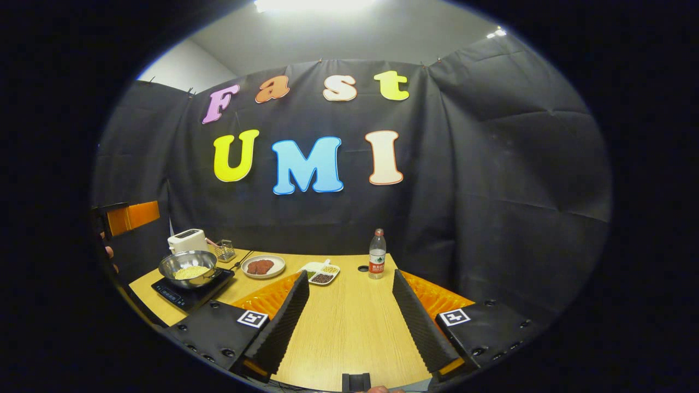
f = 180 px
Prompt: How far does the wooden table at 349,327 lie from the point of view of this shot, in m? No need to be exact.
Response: 0.35 m

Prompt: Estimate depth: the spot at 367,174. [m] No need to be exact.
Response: 0.82 m

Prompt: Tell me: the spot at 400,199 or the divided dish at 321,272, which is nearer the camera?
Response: the divided dish at 321,272

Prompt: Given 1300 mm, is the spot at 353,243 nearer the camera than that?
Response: yes

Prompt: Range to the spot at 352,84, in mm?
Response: 774 mm

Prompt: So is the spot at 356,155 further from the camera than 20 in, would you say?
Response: yes

